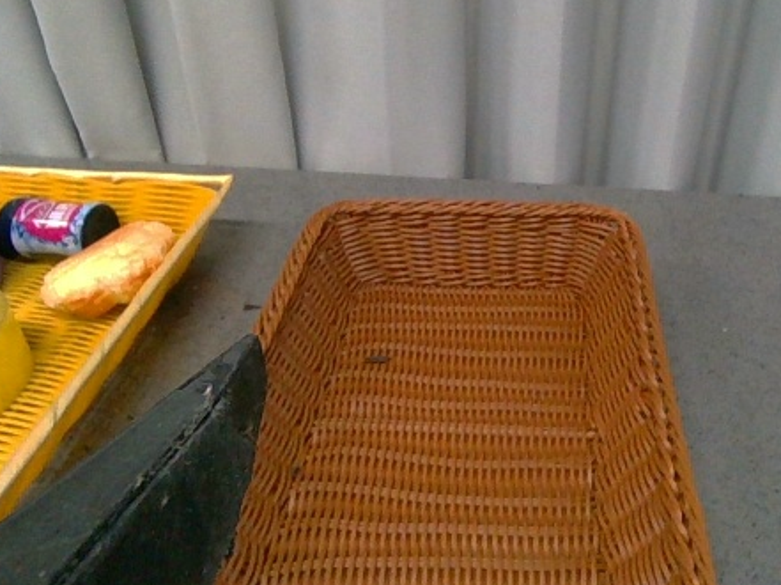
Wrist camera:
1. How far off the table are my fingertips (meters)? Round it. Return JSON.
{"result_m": 0.27}
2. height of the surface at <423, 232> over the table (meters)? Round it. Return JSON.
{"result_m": 0.05}
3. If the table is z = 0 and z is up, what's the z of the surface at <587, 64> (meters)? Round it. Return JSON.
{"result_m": 0.12}
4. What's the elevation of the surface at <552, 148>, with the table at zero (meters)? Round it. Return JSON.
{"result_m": 0.04}
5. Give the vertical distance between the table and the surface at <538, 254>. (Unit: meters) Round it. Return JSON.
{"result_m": 0.04}
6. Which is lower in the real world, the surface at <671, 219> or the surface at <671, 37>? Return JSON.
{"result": "surface at <671, 219>"}
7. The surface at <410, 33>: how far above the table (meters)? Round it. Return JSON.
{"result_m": 0.15}
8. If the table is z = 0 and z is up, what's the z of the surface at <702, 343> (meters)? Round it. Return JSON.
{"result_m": 0.00}
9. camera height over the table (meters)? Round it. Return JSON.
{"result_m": 0.34}
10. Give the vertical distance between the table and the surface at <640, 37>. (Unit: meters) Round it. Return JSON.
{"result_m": 0.15}
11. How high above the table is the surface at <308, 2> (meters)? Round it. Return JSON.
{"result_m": 0.17}
